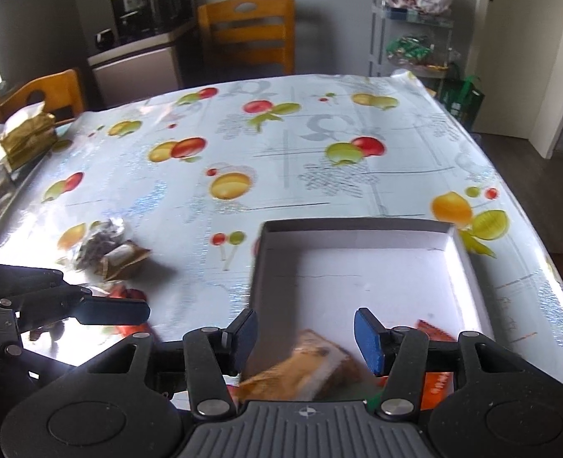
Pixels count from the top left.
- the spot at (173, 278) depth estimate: 312 mm
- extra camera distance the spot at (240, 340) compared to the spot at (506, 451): 70 mm
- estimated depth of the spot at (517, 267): 254 mm
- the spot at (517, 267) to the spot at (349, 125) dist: 335 mm
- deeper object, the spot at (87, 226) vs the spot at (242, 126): the spot at (242, 126)
